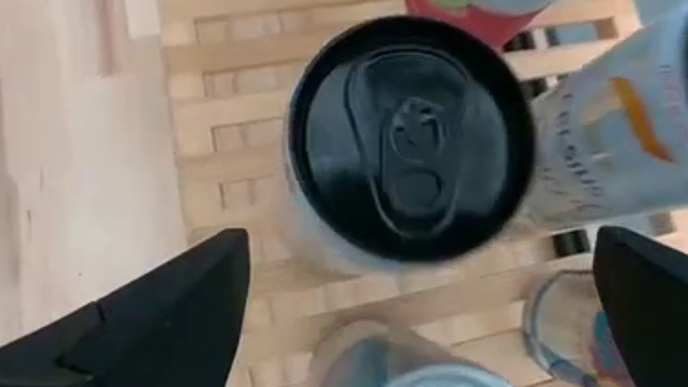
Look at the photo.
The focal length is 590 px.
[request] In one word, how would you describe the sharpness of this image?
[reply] Blurry
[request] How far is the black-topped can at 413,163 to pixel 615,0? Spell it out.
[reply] Twenty-five centimetres
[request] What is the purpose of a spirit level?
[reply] A spirit level is used to check whether a surface is perfectly horizontal or vertical.
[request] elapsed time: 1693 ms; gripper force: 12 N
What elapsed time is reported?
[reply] The reported elapsed time is 1693 ms.
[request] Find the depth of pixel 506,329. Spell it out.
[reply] Twenty-eight centimetres
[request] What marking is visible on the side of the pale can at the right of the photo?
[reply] Dark lettering and an orange stripe
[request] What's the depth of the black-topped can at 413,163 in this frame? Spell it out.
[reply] Twelve centimetres
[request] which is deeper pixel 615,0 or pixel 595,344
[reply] Pixel 615,0
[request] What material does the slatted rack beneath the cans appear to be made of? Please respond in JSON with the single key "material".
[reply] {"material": "wood"}
